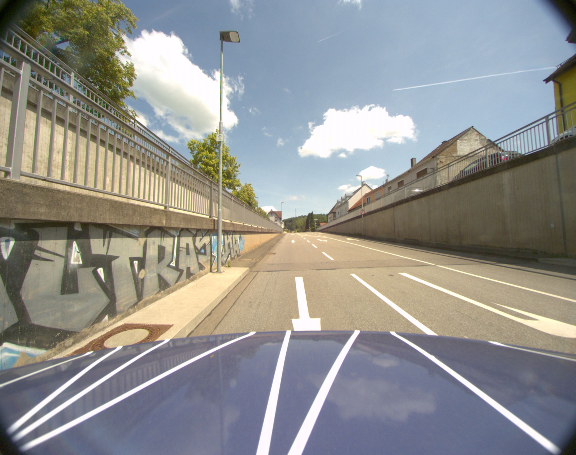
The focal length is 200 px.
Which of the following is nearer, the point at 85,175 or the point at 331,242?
the point at 85,175

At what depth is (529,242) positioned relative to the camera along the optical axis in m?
8.50

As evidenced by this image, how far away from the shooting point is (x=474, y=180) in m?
10.8

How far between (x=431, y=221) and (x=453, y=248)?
2.81 m

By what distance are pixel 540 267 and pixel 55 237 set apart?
12.6m

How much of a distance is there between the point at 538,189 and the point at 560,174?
2.63ft

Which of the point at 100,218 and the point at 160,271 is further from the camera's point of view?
the point at 160,271

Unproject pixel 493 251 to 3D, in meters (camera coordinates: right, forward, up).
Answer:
(10.05, 9.96, -1.08)

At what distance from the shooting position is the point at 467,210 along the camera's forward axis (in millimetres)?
11418

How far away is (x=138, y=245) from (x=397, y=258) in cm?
1038

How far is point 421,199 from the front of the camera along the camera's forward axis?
50.6 ft

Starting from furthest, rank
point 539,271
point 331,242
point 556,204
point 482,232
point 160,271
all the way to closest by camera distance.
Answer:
1. point 331,242
2. point 482,232
3. point 556,204
4. point 539,271
5. point 160,271

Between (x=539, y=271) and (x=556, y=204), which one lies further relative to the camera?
(x=556, y=204)

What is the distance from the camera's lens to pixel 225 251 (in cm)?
809

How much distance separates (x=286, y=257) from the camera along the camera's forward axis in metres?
11.6

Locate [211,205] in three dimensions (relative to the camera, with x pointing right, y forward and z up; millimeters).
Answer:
(-2648, 6879, 832)

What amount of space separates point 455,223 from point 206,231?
46.0ft

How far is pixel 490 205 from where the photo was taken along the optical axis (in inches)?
399

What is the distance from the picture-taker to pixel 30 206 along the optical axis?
198 centimetres

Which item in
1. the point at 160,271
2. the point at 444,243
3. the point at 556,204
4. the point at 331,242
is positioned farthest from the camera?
the point at 331,242

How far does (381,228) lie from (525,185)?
14082 mm

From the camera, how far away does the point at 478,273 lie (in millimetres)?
6703

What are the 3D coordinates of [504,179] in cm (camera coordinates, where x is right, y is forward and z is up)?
(1000, 940, 235)
